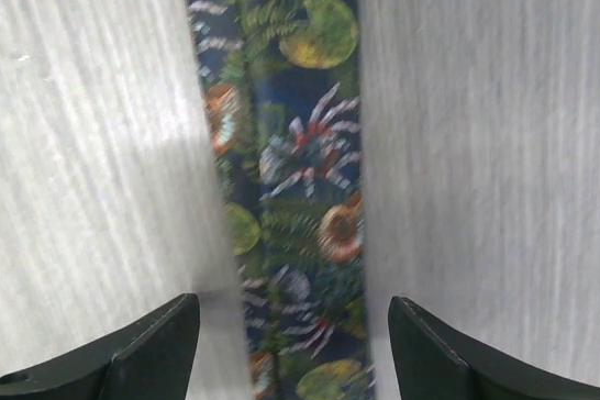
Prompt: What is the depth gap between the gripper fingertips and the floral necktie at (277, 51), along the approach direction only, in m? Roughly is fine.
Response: 0.04

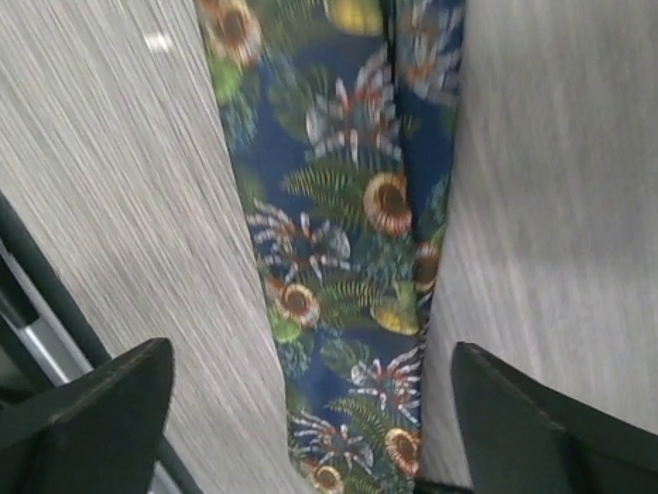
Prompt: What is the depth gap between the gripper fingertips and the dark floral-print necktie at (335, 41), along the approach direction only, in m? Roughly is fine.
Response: 0.07

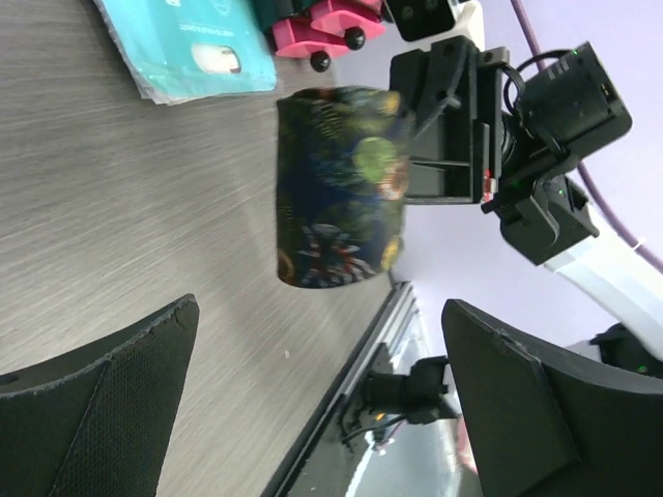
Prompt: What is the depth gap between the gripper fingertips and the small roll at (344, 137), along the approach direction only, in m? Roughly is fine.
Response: 0.04

